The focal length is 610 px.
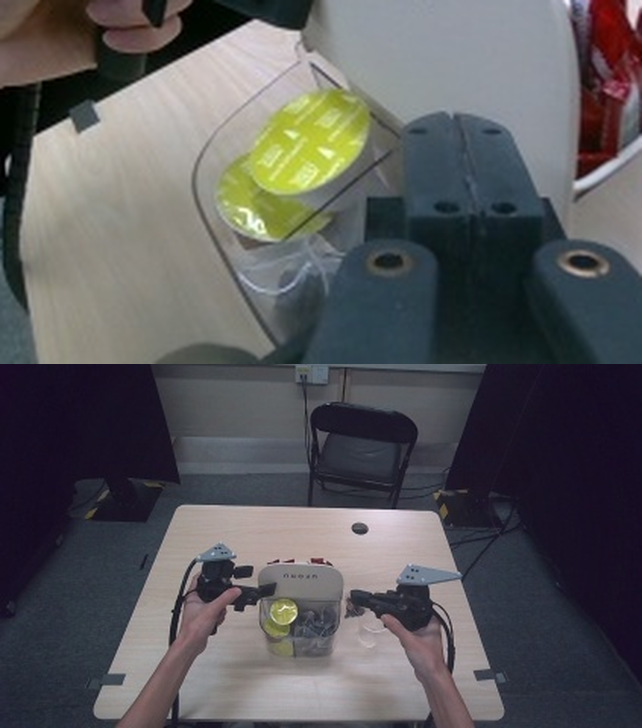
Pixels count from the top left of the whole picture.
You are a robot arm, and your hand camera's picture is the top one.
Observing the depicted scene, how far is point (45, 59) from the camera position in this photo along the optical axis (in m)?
0.312

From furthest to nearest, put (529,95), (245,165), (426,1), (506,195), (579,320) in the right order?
(245,165)
(426,1)
(529,95)
(506,195)
(579,320)

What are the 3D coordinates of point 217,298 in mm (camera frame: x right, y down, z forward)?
(-56, 65, 358)

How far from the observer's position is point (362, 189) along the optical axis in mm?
242

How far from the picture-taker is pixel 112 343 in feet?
1.188

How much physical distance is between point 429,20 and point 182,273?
26.2 centimetres

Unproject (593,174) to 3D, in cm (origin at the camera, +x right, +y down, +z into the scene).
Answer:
(7.3, -0.2, 15.5)

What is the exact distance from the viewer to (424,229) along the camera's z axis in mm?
83

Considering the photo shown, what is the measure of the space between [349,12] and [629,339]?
17.6 cm

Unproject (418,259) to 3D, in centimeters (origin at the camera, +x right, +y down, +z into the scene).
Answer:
(1.2, 0.9, 7.4)

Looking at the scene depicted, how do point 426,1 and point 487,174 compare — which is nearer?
point 487,174

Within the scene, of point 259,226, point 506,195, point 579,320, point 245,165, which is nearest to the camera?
point 579,320

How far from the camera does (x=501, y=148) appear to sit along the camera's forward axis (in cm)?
10.5

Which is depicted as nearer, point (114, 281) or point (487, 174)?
point (487, 174)

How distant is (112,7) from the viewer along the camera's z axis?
29.2cm

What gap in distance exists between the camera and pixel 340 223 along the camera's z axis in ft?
0.816

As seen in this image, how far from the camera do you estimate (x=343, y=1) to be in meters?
0.216

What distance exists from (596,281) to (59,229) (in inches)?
17.40

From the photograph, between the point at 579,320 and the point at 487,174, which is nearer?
the point at 579,320

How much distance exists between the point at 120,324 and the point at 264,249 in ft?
0.546

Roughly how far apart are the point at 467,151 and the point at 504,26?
48 mm

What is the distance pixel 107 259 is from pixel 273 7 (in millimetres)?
244

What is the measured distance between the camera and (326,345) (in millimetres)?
63
